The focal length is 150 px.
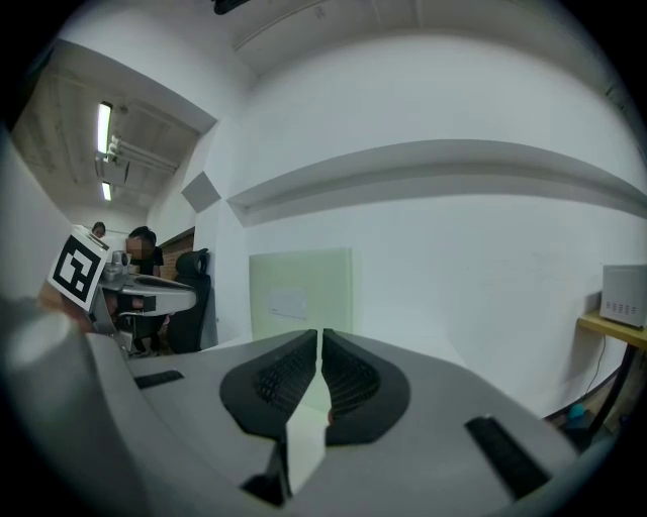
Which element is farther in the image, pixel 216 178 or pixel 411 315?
pixel 216 178

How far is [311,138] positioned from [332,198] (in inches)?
11.60

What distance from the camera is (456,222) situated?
0.487m

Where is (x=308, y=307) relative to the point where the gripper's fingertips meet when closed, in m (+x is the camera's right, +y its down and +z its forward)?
(-0.019, 0.033, 0.140)

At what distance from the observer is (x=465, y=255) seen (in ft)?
1.528

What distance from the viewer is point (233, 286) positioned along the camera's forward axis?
2.815 feet

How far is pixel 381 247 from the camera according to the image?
0.603 m

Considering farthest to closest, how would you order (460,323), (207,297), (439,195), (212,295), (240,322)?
1. (240,322)
2. (212,295)
3. (207,297)
4. (439,195)
5. (460,323)

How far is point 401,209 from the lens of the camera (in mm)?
581

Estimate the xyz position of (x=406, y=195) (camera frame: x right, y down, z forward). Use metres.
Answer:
(0.348, -0.256, 0.575)

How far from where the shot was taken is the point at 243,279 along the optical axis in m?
0.917

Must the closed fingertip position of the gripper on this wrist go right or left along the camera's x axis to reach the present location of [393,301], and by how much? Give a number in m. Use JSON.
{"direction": "right", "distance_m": 0.282}

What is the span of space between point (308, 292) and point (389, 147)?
0.577 meters

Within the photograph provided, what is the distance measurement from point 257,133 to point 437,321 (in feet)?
4.529

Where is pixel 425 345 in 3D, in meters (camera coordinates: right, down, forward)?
(0.357, 0.320, 0.439)

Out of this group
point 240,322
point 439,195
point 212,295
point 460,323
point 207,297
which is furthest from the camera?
point 240,322

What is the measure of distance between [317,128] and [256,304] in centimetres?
75.5

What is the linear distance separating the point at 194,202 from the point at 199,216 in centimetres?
11.3

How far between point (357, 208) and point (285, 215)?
1.297 ft

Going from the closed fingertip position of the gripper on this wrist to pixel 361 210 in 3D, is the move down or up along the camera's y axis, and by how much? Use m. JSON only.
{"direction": "up", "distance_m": 0.254}

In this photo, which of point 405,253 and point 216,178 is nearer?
point 405,253

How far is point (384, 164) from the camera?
0.570 meters

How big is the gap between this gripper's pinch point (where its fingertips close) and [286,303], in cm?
17.5

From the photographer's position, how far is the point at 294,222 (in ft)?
2.581

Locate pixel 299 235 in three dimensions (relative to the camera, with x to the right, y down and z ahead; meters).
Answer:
(-0.126, -0.102, 0.767)

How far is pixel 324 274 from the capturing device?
24.0 cm

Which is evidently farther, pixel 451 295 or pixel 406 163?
pixel 406 163
